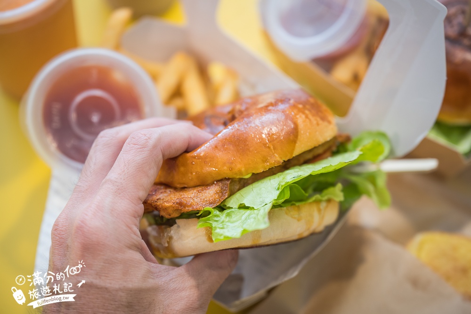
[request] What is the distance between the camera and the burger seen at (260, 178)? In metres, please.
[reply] Roughly 0.216 m
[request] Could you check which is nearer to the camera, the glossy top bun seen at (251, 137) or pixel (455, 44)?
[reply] The glossy top bun seen at (251, 137)
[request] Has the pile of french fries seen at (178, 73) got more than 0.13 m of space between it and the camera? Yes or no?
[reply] Yes
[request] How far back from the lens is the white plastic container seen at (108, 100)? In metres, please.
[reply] Roughly 0.284 m
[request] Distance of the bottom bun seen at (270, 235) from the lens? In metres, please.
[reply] Roughly 0.210 m
